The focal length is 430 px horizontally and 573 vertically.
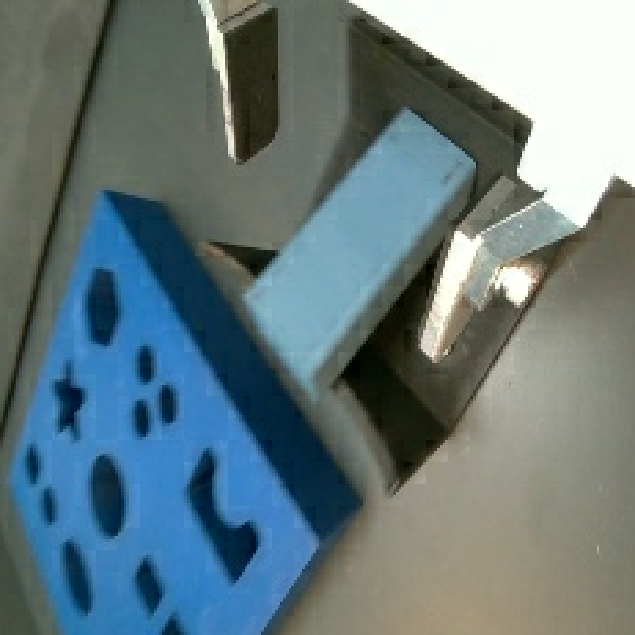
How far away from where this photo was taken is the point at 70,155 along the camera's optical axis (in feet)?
1.294

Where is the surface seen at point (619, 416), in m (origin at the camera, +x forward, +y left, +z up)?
(0.183, -0.127, -0.031)

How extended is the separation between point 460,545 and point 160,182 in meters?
0.280

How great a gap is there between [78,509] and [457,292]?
1.017 ft

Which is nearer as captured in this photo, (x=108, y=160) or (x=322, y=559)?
(x=322, y=559)

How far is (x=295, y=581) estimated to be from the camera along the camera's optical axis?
213mm

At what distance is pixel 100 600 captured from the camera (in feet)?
0.979

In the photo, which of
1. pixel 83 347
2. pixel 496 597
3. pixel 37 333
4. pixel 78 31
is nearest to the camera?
pixel 496 597

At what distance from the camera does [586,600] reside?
0.190 m

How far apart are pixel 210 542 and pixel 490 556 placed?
0.485 feet

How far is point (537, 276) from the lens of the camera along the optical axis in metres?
0.191

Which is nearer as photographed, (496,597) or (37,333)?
(496,597)

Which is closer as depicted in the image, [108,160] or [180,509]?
[180,509]

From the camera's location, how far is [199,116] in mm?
310

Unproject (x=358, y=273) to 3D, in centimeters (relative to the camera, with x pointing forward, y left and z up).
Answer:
(17.3, -1.6, 1.3)

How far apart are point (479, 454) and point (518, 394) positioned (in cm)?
2.9

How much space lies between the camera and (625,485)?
182mm

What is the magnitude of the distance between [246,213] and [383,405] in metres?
0.148

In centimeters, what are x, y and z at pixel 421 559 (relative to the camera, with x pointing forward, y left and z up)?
(22.9, -5.5, -9.6)

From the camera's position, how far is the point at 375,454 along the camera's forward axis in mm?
170

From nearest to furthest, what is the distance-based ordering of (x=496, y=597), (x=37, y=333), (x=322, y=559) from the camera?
1. (x=496, y=597)
2. (x=322, y=559)
3. (x=37, y=333)

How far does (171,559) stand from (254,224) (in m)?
0.165

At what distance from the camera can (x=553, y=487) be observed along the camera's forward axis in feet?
0.642
